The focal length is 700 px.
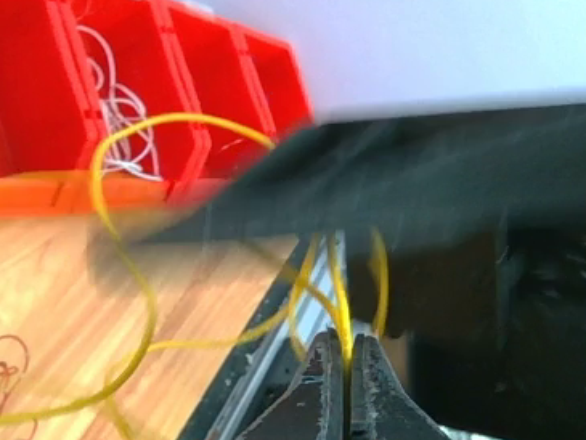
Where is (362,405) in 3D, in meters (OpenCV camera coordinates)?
(0.010, 0.027, 0.099)

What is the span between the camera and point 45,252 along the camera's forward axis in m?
0.529

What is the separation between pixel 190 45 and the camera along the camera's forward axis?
27.47 inches

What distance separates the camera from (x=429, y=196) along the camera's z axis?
0.133 m

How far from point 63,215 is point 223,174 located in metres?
0.209

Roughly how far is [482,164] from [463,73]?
0.694m

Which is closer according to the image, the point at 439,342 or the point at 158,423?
the point at 439,342

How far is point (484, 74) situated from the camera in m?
0.782

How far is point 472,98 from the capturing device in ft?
2.620

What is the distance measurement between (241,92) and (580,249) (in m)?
0.592

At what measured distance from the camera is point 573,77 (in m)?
0.752

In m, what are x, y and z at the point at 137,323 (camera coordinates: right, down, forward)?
(-0.127, 0.086, 0.581)

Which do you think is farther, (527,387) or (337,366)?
(527,387)

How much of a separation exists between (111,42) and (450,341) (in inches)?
20.75

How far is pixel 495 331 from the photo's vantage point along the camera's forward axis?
0.165m

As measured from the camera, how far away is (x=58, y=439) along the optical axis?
18.93 inches

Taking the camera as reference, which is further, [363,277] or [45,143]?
[45,143]

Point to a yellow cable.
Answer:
(97, 180)
